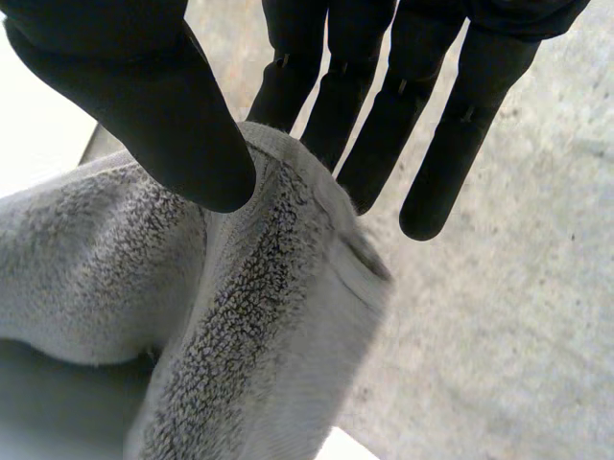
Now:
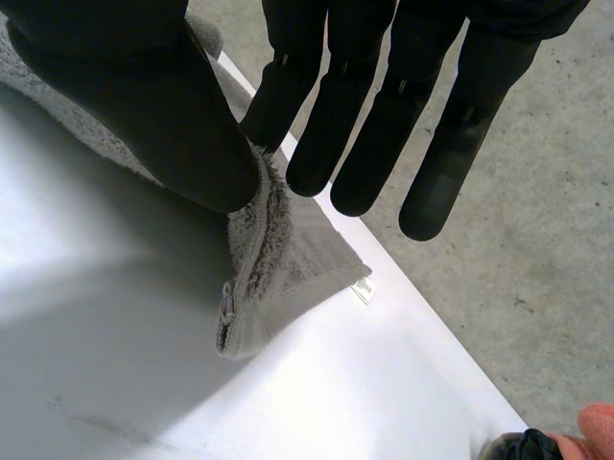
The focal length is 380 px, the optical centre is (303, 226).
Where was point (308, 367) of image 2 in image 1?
out of view
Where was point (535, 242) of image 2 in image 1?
[480, 398]
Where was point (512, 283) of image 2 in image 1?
[477, 442]
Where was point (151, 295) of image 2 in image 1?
out of view
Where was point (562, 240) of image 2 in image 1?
[501, 390]
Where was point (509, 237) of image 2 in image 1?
[456, 398]
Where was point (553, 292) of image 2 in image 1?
[516, 443]
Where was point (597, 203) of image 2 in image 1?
[513, 350]
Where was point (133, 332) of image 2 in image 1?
out of view
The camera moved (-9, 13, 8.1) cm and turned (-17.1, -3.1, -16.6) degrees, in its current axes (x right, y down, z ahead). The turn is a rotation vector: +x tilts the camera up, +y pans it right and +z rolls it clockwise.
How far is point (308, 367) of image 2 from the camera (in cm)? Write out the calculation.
Match in image 1: out of view, so can't triangulate
Depth ≈ 25.1 cm
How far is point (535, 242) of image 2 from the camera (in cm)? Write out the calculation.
Match in image 1: (480, 398)
Lens distortion: small
Corrected for the turn = (480, 398) rotated by (17.1, 3.1, 16.6) degrees = (449, 319)
Shift in x = 449 − 535 = -86 px
Pixels from centre = 449 − 303 = 146 px
Depth = (focal length × move right − pixels from centre × move ahead) ÷ shift = (380 × (-9) − 146 × 8.1) ÷ (-86) = (-3420 − 1182.6) ÷ (-86) = -4602.6 ÷ (-86) = 53.5 cm
